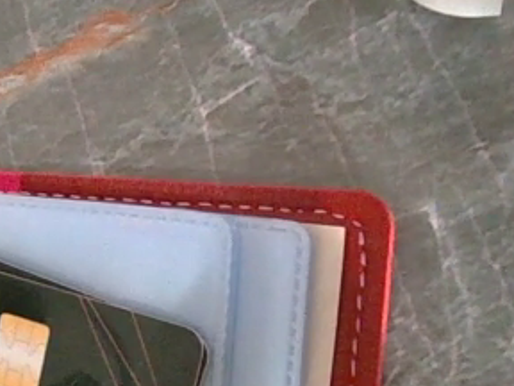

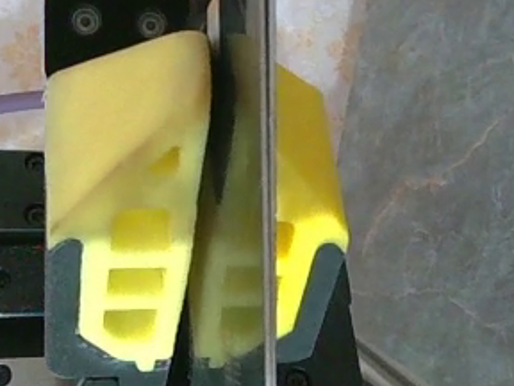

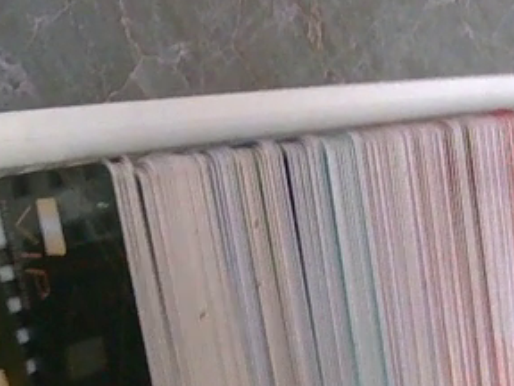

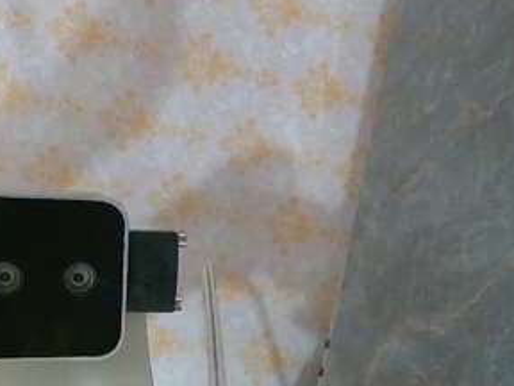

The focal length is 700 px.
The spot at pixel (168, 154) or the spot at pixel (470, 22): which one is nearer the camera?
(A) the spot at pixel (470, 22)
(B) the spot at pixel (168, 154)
A
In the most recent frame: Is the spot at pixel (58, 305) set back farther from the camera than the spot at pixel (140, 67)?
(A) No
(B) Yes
A
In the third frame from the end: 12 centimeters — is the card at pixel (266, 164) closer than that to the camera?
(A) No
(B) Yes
B
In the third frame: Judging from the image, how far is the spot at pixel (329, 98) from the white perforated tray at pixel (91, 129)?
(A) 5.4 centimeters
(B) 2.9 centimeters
A
